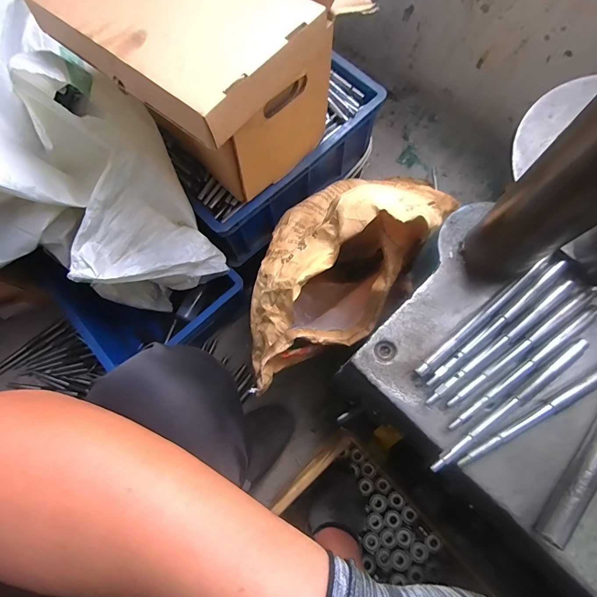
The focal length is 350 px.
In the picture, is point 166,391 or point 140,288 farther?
point 140,288

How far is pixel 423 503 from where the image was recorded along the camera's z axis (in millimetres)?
674

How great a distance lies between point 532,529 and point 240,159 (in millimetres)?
506

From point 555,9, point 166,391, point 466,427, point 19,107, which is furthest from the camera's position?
point 555,9

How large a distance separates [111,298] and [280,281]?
35.9 cm

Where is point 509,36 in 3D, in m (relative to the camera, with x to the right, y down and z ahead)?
(0.441, -0.550, 0.730)

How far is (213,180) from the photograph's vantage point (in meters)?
0.598

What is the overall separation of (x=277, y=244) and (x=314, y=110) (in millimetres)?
212

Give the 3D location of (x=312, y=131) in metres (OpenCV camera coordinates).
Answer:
(0.023, -0.268, 0.561)

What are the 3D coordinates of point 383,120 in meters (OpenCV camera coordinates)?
(0.234, -0.490, 0.961)

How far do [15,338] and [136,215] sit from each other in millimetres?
521

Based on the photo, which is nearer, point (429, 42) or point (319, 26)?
point (319, 26)

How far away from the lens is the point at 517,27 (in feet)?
2.324

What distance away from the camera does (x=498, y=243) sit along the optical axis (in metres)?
0.320

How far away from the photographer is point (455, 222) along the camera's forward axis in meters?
0.381

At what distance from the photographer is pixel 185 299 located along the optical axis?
783 mm

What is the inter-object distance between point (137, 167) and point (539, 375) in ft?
1.876

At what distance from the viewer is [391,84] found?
3.300 ft

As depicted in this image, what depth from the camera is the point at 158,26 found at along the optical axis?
14.40 inches

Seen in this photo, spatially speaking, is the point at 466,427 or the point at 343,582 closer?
the point at 343,582

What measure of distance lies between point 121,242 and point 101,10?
0.929 ft

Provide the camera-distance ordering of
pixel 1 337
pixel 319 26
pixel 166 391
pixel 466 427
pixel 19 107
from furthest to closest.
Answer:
pixel 1 337 > pixel 19 107 > pixel 319 26 > pixel 466 427 > pixel 166 391

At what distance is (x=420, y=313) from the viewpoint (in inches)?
13.96
